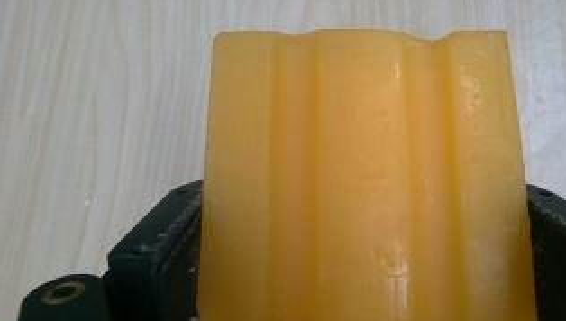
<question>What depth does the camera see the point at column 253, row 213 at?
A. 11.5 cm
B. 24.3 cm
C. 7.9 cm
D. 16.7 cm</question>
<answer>C.</answer>
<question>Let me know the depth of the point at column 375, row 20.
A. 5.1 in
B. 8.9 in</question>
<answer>B.</answer>
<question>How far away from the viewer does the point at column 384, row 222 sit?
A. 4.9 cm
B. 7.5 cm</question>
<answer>B.</answer>
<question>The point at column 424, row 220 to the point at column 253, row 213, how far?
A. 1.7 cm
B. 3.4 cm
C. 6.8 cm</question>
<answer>B.</answer>
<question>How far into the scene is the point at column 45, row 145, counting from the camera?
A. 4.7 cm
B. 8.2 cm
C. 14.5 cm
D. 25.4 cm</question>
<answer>D.</answer>
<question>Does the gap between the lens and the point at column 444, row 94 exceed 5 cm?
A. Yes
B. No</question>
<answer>A.</answer>
